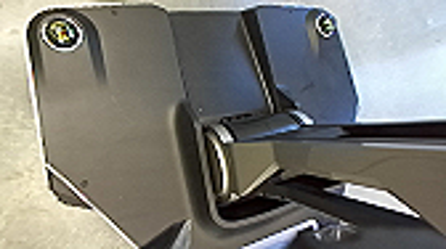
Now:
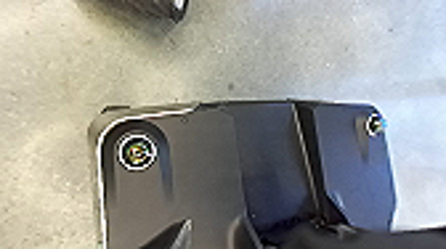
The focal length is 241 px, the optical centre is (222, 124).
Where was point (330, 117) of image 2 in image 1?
[275, 17]
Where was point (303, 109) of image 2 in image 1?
[248, 15]
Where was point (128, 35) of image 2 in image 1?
out of view
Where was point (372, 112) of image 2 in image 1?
[321, 12]
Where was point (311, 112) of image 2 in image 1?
[255, 14]
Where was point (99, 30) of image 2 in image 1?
out of view
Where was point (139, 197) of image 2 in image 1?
[69, 77]
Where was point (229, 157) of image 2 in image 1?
[164, 46]
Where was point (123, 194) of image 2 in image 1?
[52, 73]
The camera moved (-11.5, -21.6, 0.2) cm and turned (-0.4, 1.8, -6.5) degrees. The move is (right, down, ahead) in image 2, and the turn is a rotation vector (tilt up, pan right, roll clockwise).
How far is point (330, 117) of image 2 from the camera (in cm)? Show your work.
Same point in image 1: (275, 17)
Lens distortion: small
With the camera's turn undone = (275, 17) rotated by (0.4, -1.8, 6.5) degrees = (279, 22)
Shift in y = 22 − 117 = -95 px
Pixels from centre = 22 − 124 = -102 px
Depth = (focal length × move down − pixels from centre × move ahead) ÷ shift = (241 × (-21.6) − (-102) × 0.2) ÷ (-95) = (-5205.6 − (-20.4)) ÷ (-95) = -5185.2 ÷ (-95) = 54.6 cm
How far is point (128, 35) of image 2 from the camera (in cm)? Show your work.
Same point in image 1: out of view, so can't triangulate
Depth by eye ≈ 63.4 cm
